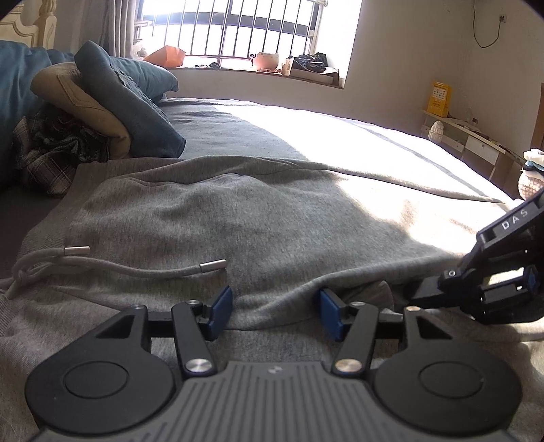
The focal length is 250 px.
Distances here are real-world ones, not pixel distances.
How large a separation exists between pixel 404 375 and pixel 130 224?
199 millimetres

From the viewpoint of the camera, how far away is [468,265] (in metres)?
0.143

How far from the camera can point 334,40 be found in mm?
1590

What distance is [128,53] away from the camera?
1.049 m

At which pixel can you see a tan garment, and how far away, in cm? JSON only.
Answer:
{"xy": [85, 102], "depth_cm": 22.5}

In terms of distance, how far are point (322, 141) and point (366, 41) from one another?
1.525 m

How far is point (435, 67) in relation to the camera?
1440 millimetres

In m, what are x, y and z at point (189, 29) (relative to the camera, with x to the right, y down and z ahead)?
(-0.748, -1.768, 1.605)

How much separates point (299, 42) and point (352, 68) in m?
0.795

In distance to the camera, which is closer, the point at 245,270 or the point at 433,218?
the point at 245,270

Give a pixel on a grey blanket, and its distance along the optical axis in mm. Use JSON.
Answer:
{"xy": [238, 126], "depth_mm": 551}

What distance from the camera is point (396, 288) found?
18.0 centimetres

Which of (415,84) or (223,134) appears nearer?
(223,134)

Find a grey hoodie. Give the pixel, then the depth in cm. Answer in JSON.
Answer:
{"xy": [238, 211], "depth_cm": 22.1}

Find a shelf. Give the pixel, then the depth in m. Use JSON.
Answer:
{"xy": [459, 127], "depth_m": 1.312}

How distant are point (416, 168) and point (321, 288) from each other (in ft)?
1.657

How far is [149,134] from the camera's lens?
28.8cm

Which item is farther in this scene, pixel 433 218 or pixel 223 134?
pixel 223 134

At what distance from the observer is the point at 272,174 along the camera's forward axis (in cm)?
31.6

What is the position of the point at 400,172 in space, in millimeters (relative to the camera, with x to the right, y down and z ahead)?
(245, -113, 444)

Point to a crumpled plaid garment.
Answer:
(51, 150)

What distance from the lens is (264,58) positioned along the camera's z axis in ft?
5.340
